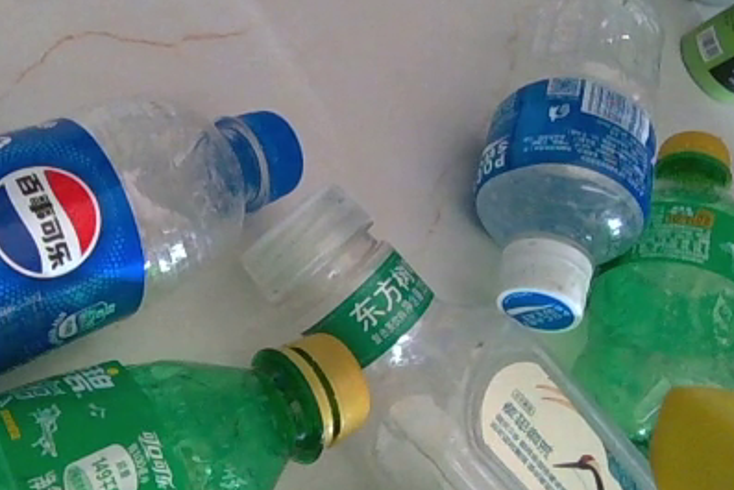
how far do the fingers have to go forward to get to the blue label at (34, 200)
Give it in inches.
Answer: 3.0 in from the fingertips.
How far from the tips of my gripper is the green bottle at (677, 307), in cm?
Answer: 22.0 cm.
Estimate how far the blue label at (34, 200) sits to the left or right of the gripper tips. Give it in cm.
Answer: Just about 5.8 cm to the left.
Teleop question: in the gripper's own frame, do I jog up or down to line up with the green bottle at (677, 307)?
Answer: It's down in the gripper's frame.
